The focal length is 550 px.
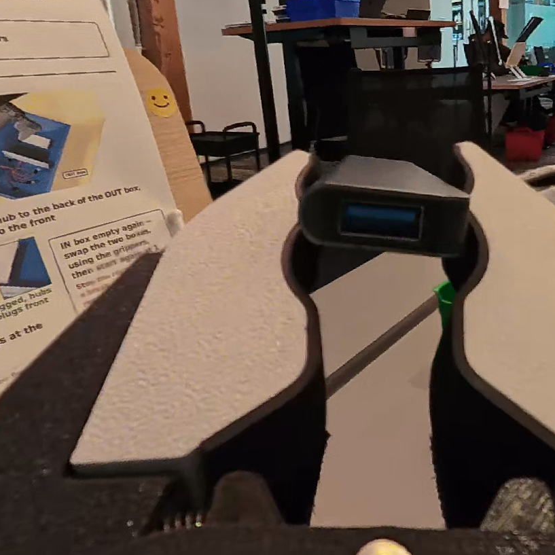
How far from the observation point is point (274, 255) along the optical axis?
0.312 ft

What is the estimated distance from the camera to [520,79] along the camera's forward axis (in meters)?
4.232

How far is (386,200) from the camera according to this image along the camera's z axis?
8.2cm

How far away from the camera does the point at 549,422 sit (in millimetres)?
65

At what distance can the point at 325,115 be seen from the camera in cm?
303.5

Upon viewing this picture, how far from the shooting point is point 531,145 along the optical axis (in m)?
4.427

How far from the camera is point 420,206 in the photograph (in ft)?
0.267

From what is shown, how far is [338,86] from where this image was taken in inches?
119.48

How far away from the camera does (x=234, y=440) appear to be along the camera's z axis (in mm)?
71
